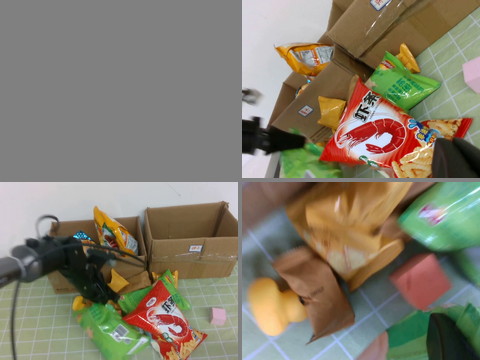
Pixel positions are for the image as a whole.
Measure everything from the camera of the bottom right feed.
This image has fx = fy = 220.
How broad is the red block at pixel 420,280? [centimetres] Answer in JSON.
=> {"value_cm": 4.4}
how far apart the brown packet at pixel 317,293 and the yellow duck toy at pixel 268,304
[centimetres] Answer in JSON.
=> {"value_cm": 4.0}
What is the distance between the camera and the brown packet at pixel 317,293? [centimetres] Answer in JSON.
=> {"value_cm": 19.1}
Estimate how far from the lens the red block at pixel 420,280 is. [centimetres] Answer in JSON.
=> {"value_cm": 20.7}
